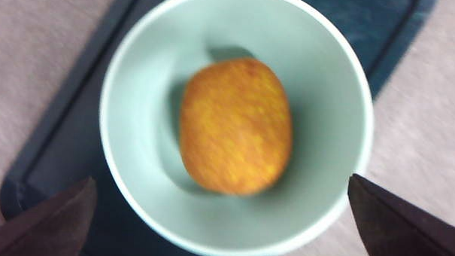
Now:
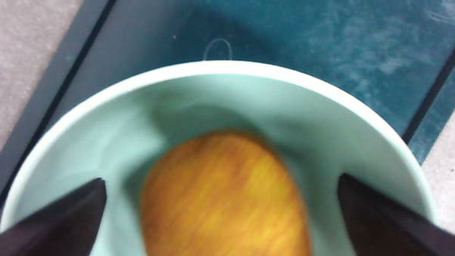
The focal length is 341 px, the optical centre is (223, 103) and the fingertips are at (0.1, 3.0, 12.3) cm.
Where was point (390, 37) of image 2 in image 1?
[349, 17]
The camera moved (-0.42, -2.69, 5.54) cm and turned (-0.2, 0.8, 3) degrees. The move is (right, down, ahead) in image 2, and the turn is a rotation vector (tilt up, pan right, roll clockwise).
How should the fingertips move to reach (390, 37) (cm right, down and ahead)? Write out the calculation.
Match in image 1: (349, 17)
Lens distortion: small
Without the rotation = (349, 17) rotated by (0.2, -0.8, -3) degrees = (339, 10)
Parallax in x = 339 − 390 = -51 px
Pixels from centre = 339 − 223 = 116 px
Depth = (focal length × move right − pixels from centre × move ahead) ÷ parallax = (341 × (-0.42) − 116 × 5.54) ÷ (-51) = (-143.22 − 642.64) ÷ (-51) = -785.86 ÷ (-51) = 15.4 cm
Right of the camera = (x − centre x) × depth ÷ focal length = (390 − 223) × 15.4 ÷ 341 = 7.5 cm
Down from the camera = (y − centre y) × depth ÷ focal length = (37 − 103) × 15.4 ÷ 341 = -3.0 cm
Offset = (right, down, depth) − fingertips = (7.5, -3.0, 15.4) − (0.1, 3.0, 12.3) = (7.4, -6.0, 3.1) cm
Would the fingertips close on that exact spot? no
